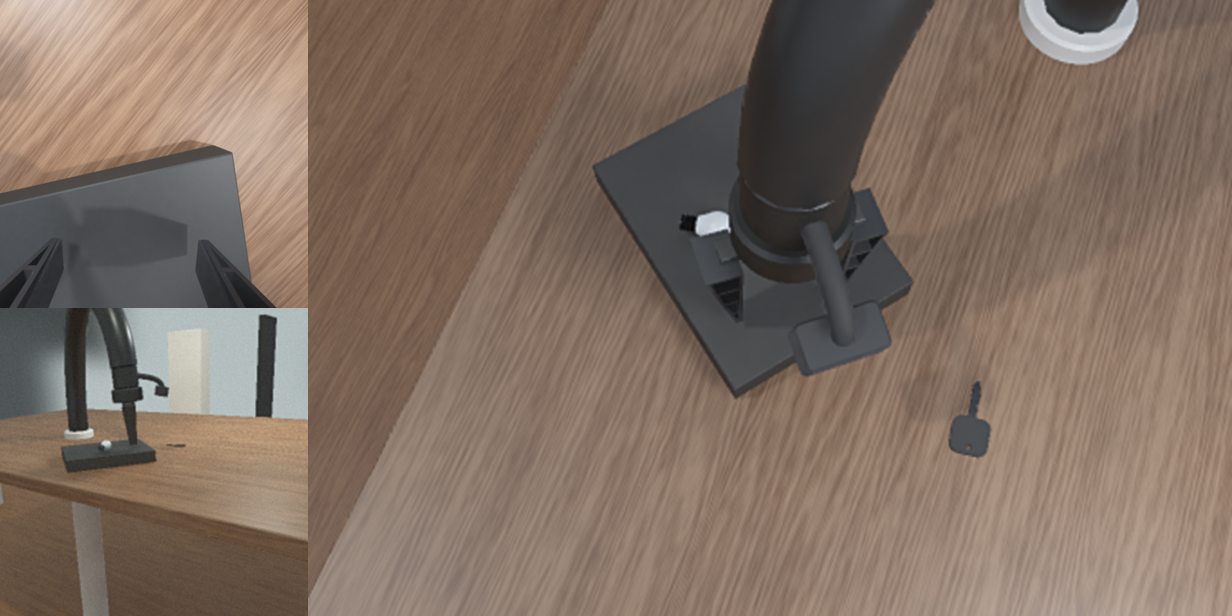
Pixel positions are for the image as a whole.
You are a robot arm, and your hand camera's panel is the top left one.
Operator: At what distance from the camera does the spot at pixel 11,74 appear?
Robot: around 122 mm
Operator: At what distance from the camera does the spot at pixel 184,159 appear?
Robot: around 123 mm
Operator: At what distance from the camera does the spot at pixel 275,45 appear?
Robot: around 137 mm
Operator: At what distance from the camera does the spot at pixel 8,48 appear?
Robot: around 120 mm
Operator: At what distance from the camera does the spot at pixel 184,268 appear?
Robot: around 126 mm
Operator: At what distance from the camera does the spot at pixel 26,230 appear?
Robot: around 112 mm
